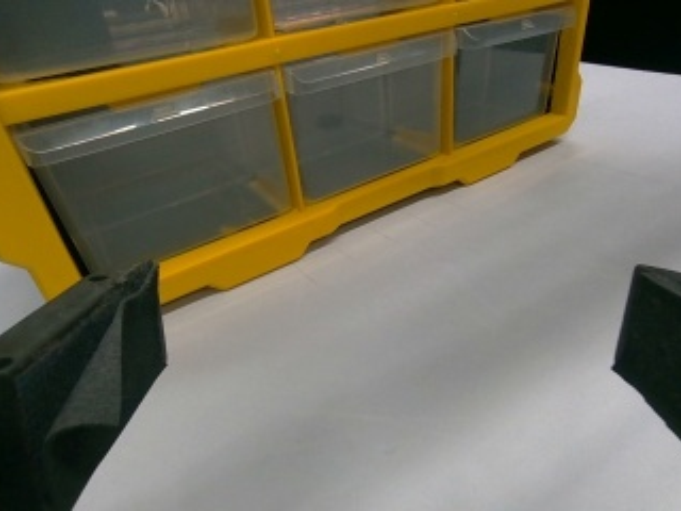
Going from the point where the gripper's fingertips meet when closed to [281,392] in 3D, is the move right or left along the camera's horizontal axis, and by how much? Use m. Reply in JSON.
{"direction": "left", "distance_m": 0.035}

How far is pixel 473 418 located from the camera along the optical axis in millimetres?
174

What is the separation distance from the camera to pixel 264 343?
0.220 metres

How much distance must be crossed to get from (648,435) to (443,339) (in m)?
0.083

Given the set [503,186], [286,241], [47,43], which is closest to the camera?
[47,43]

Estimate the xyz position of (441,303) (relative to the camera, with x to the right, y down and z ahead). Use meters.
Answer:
(0.051, 0.024, 0.232)

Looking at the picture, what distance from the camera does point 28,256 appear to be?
191mm

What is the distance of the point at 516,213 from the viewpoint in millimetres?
300

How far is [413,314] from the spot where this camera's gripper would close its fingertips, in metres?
0.119

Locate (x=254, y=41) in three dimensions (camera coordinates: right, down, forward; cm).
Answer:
(-4.1, -10.2, 22.1)

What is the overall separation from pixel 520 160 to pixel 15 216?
13.25 inches

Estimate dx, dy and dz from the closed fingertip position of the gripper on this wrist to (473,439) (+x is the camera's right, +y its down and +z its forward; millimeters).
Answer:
(38, 59, 53)

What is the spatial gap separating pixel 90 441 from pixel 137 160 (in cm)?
17.0

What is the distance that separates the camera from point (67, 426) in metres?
0.065

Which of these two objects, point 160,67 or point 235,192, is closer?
point 160,67

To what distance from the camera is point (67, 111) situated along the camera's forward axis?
183 mm

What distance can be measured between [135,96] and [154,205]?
0.053 meters

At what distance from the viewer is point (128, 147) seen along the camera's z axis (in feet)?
0.682

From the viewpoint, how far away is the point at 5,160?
17.4 centimetres

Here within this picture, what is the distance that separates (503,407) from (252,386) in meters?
0.103

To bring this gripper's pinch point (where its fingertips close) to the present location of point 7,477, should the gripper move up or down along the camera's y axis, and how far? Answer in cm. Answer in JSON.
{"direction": "down", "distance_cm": 2.1}

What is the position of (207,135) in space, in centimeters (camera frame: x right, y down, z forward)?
(-6.5, -5.9, 22.7)

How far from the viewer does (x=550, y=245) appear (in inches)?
10.45

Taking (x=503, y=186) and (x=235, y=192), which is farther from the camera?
(x=503, y=186)

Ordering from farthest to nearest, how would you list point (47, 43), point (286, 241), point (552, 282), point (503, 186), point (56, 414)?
point (503, 186), point (286, 241), point (552, 282), point (47, 43), point (56, 414)

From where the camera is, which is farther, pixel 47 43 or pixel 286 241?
pixel 286 241

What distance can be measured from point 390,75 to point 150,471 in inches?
9.28
